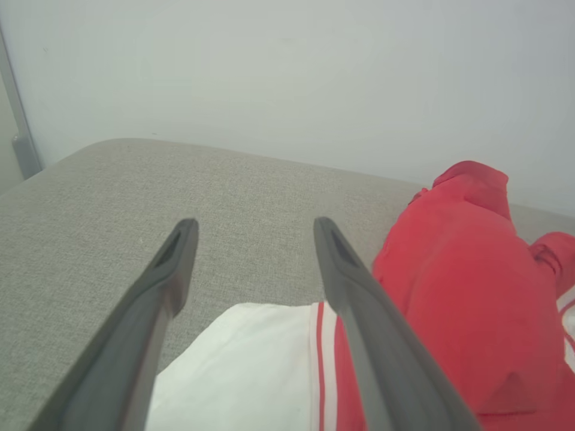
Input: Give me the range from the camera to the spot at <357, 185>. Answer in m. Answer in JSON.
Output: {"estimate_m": 0.425}
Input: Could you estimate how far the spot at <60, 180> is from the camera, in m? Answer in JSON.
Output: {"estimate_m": 0.335}
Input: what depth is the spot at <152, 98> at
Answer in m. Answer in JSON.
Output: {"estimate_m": 0.602}
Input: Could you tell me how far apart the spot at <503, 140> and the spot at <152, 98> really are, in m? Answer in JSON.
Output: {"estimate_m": 0.727}
